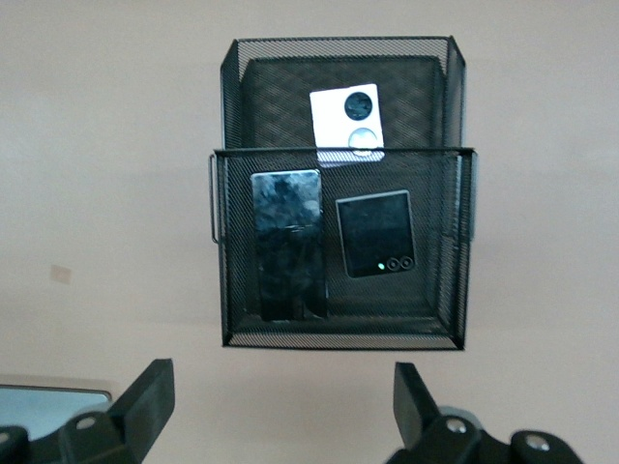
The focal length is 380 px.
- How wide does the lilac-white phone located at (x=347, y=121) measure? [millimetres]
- ~76 millimeters
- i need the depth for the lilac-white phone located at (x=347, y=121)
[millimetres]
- ~417 millimeters
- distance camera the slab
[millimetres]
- ~413 millimeters
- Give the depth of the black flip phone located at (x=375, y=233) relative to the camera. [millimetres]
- ~385 millimeters
